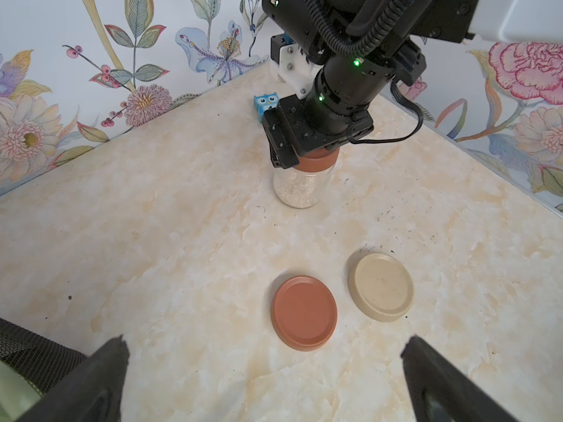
Lining my fingers up with the lid at pixel (x=302, y=307) takes a sideways move of four centimetres to the right.
I need to move sideways to line up with the jar, and the move is five centimetres to the right.
Along the tool axis, the jar sits beyond the tool tip by twenty-nine centimetres.
Looking down the gripper's axis, the fingertips are behind the lid at pixel (x=302, y=307) by nineteen centimetres.
